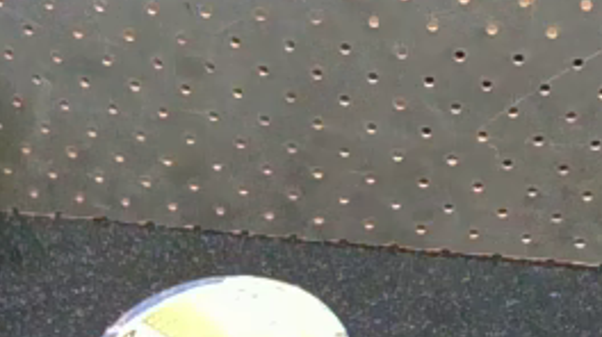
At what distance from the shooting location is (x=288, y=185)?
37.5cm

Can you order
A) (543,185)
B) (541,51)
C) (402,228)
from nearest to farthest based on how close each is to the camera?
(541,51), (543,185), (402,228)

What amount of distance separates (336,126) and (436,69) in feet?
0.18

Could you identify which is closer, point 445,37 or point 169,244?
point 445,37

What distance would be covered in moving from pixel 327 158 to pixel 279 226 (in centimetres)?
4.8

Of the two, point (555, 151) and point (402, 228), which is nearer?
point (555, 151)

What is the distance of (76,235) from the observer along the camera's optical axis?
1.313 ft

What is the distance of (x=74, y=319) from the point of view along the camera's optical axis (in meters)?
0.34

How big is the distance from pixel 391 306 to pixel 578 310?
0.280ft

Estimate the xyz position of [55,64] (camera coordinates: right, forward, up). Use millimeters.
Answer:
(-118, 377, 51)

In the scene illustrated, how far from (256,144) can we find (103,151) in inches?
3.23

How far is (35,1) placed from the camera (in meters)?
0.36

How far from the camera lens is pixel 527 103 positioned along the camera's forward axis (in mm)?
327

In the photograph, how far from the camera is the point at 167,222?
402 millimetres

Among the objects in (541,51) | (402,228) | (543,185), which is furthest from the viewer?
(402,228)

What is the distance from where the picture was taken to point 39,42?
37.4cm

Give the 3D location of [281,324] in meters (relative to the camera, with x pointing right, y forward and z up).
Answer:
(-0.006, 0.280, -0.058)

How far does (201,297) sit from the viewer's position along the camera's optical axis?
0.917 ft

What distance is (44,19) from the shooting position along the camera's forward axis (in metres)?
0.37

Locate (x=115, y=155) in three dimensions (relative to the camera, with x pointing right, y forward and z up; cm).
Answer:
(-9.3, 39.2, 0.6)

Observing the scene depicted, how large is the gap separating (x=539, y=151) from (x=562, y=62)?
0.142ft

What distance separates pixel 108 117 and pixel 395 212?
15.1 centimetres

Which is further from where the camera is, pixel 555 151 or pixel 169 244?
pixel 169 244
